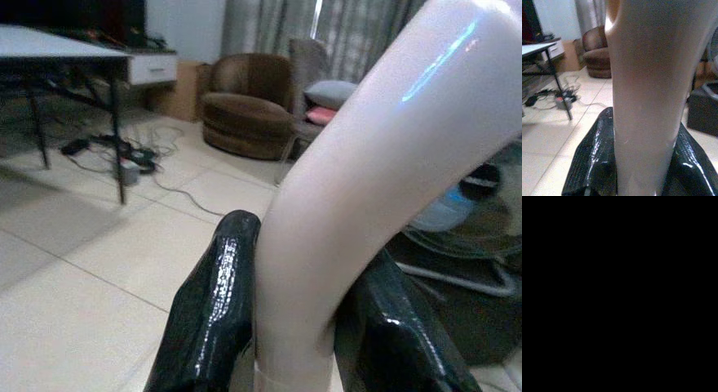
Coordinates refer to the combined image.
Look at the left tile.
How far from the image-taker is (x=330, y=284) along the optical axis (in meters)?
0.064

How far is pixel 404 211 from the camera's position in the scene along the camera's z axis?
2.38 inches

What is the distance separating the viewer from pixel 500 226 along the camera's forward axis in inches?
32.97

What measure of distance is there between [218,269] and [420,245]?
968mm

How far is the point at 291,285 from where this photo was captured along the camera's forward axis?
66 mm

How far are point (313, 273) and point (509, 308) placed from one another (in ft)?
3.533

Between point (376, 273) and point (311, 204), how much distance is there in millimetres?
19

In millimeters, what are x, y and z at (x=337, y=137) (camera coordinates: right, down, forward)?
(14, -10, 61)

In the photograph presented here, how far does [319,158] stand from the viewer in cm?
6.3

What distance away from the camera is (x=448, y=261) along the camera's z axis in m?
0.926

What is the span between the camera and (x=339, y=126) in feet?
0.204

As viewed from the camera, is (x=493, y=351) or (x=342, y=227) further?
(x=493, y=351)

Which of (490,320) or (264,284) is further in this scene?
(490,320)

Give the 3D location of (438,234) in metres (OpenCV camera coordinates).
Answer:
(0.470, 0.113, 0.875)

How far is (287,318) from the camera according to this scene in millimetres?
69
